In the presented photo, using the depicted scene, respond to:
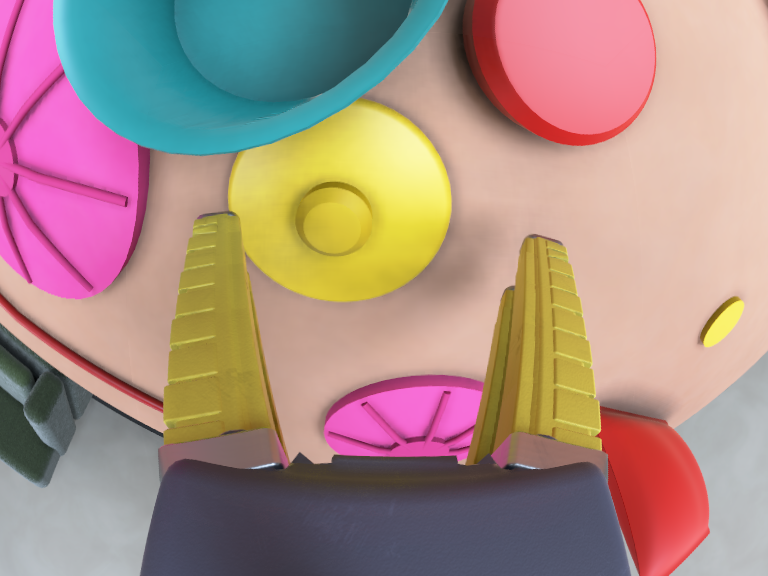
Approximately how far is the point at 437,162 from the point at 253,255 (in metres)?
0.106

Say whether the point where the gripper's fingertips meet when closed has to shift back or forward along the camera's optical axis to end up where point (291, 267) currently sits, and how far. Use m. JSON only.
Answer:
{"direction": "forward", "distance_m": 0.026}

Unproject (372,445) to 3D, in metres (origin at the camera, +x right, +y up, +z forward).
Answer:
(-0.010, -0.144, 0.276)

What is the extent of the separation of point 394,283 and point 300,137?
0.299ft

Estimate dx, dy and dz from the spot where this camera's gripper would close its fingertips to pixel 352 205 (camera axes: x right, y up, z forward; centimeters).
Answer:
(-1.3, 2.3, -0.7)

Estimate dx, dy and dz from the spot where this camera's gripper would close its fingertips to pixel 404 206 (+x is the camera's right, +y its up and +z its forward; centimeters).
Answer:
(1.1, 2.6, 0.6)

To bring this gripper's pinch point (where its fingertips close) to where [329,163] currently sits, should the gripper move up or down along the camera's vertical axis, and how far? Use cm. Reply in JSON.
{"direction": "up", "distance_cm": 4.3}

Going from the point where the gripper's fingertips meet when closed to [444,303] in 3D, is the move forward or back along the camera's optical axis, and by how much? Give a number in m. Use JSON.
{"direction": "forward", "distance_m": 0.054}

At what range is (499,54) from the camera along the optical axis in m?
0.096

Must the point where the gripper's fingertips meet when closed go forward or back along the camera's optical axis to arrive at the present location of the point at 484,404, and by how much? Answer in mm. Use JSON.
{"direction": "back", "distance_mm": 41}

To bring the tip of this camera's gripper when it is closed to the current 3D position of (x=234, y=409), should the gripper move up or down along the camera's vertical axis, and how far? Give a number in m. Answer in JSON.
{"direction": "down", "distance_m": 0.038}

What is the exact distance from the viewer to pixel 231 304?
8.4 centimetres

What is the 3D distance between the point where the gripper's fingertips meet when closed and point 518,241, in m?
0.082

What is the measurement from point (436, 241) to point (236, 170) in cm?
10.5

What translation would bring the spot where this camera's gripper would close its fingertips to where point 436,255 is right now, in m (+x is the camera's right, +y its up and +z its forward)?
(0.030, 0.005, 0.032)

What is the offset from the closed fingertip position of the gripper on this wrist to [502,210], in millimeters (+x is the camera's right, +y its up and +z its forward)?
(63, 28, 15)

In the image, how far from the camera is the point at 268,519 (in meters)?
0.041

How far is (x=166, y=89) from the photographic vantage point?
8.5cm

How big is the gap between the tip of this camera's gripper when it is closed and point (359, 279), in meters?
0.035

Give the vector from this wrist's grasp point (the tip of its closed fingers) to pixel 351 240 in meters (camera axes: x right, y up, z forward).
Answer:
(-0.014, 0.009, 0.002)
